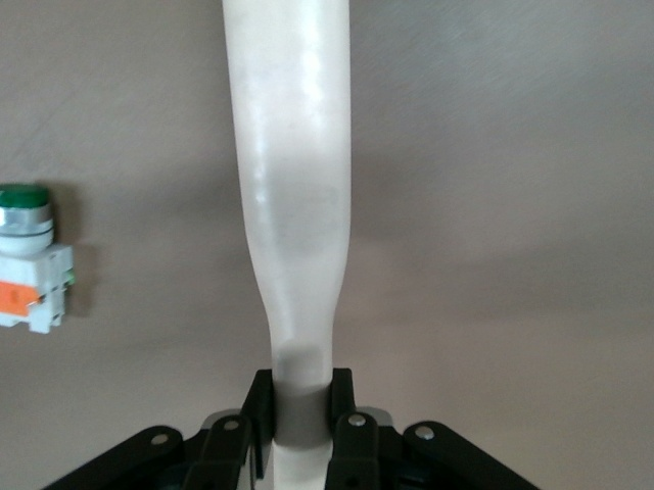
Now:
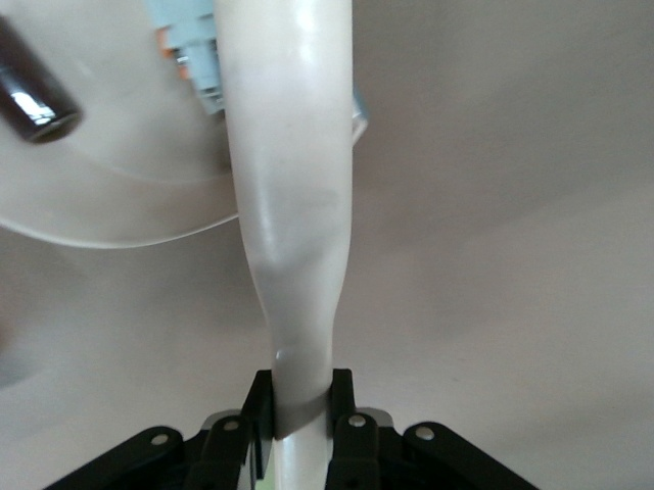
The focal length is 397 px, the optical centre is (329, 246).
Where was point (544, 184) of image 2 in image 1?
[47, 456]
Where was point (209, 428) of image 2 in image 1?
on the gripper
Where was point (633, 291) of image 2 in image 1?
out of view
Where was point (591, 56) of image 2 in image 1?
[66, 388]
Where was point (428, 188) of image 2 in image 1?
out of view
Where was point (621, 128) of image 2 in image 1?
[95, 437]
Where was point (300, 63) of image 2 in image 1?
moved
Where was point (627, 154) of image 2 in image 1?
hidden
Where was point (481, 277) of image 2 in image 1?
out of view
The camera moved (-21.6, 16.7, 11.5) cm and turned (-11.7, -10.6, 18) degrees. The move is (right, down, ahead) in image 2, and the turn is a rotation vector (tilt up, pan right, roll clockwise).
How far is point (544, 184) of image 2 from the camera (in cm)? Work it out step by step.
Same point in image 1: (47, 456)
Lens distortion: small
Without the rotation = (47, 456) rotated by (11.7, 10.6, -18) degrees = (215, 401)
Parallax in x = 215 - 544 = -329 px
Pixels from centre = 215 - 329 = -114 px
Depth = (focal length * move right - pixels from centre * move ahead) / parallax = (397 * (-21.6) - (-114) * 11.5) / (-329) = (-8575.2 - (-1311)) / (-329) = -7264.2 / (-329) = 22.1 cm
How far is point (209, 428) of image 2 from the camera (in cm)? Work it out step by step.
Same point in image 1: it moves with the camera, so can't triangulate
Estimated depth: about 11.8 cm
